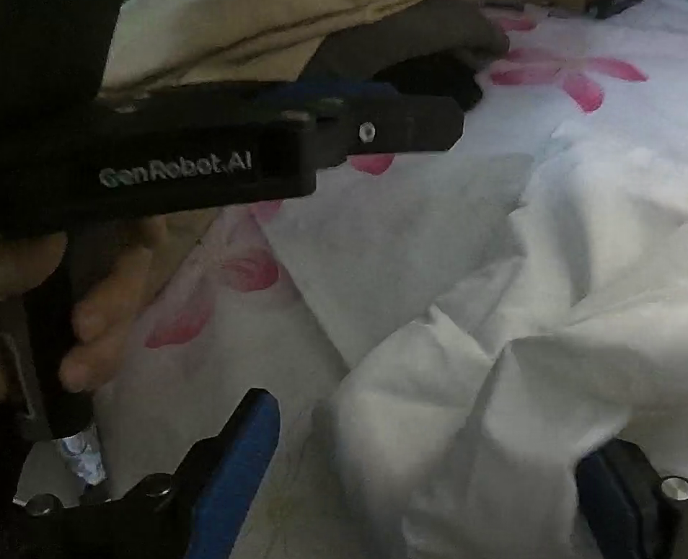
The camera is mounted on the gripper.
1. Point x=74, y=187 and point x=302, y=210: which is further from the camera?
Point x=302, y=210.
2. Point x=654, y=357 and point x=266, y=422: which is further from the camera?
Point x=266, y=422.
3. In this picture, how far from the camera is point x=120, y=213, in cm? No need to be exact.
8 centimetres.
4. I need to know: is point x=289, y=190 over 5 centimetres from the camera? (yes/no)
Yes.
5. What's the camera's distance to point x=45, y=147, in cm? No need to be exact.
7 centimetres.
6. How far off is point x=74, y=187 from point x=302, y=210, in cm? No need to be exact.
17 centimetres.
